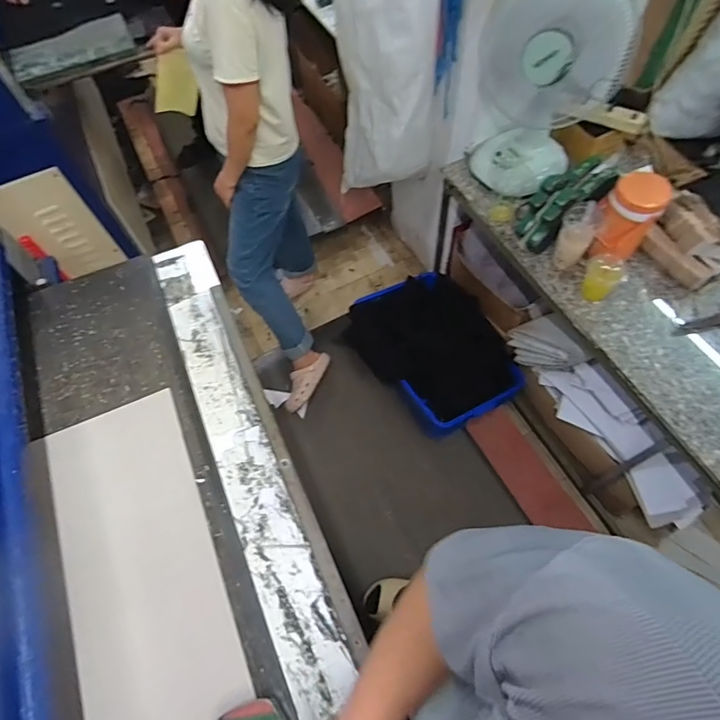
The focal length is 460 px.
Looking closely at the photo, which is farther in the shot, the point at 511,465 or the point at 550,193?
the point at 511,465

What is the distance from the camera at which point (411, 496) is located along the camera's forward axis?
1.510 metres

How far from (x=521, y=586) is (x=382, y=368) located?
1.422 m

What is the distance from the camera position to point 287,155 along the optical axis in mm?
1429

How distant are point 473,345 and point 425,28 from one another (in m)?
0.929

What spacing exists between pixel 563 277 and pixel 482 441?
65.6 cm

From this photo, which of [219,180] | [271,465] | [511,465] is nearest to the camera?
[271,465]

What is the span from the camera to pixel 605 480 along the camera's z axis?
4.930 feet

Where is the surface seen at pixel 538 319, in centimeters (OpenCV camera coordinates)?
(60.3, -13.9, 154.8)

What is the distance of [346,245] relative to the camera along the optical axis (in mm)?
2294

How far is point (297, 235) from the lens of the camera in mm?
1981

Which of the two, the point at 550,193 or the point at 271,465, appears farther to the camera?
the point at 550,193

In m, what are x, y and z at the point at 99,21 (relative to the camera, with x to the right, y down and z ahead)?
(-0.805, -1.046, 1.401)

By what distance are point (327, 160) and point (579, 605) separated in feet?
8.679

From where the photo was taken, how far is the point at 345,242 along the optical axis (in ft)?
7.542

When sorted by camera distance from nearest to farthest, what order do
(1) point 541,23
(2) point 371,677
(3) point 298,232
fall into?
(2) point 371,677 < (1) point 541,23 < (3) point 298,232

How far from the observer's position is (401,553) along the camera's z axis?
1.478 m

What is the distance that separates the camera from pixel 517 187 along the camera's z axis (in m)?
1.245

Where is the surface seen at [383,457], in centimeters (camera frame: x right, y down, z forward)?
(7.8, 32.9, 155.7)

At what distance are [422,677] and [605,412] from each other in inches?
46.00

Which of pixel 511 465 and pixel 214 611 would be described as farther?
pixel 511 465

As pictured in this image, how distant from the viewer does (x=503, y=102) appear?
129.8cm

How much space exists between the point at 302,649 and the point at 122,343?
0.613 m
